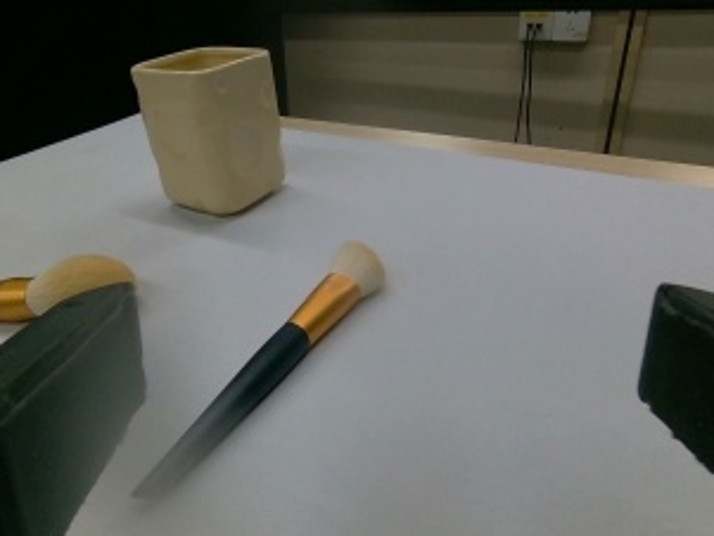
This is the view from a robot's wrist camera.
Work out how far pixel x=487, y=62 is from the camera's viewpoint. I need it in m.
1.446 metres.
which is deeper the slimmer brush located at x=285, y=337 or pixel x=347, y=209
Pixel x=347, y=209.
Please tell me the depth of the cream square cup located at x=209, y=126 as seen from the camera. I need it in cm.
34.9 centimetres.
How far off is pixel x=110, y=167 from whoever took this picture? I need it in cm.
50.9 centimetres.
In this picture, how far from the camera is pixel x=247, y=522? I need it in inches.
7.1 inches.
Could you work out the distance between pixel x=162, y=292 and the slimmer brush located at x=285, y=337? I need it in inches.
4.2 inches.
